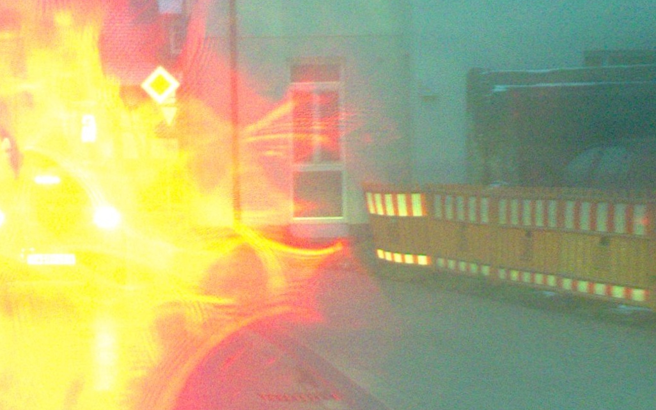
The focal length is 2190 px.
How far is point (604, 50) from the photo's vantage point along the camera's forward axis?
115ft

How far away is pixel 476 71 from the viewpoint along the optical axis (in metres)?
34.7

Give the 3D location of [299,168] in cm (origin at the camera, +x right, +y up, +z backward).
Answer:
(-45, 58, -3513)

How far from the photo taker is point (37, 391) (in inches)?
897

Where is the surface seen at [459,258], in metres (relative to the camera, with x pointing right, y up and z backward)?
(1.45, -0.59, -24.21)

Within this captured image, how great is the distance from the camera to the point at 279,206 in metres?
35.0

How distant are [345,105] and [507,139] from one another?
766 centimetres

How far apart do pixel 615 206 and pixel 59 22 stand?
26747 millimetres

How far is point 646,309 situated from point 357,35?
16.8 m

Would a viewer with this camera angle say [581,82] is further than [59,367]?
Yes

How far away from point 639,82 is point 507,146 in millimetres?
2888

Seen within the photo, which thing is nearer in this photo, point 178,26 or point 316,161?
point 316,161

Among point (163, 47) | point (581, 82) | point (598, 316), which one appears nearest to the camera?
point (598, 316)

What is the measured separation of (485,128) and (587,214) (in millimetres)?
14771

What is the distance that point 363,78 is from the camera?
3531cm

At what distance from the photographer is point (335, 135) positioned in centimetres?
3535

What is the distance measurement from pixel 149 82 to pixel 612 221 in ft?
86.5

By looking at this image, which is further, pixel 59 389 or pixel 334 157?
pixel 334 157

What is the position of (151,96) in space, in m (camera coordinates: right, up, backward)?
(-3.63, 2.21, -44.84)

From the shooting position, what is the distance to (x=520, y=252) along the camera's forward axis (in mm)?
22194

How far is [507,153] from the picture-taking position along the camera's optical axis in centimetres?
2794

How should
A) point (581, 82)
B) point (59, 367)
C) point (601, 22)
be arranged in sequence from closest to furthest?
point (59, 367) → point (581, 82) → point (601, 22)

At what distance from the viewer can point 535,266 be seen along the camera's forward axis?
21.7 m
